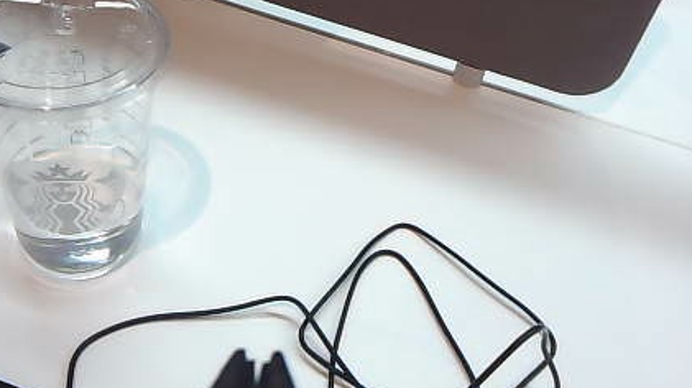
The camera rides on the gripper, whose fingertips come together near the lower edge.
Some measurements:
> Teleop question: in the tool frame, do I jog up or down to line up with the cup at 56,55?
down
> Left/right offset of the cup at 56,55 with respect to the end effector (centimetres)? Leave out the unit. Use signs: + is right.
-11.7
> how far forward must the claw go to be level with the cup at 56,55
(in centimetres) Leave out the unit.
22.6
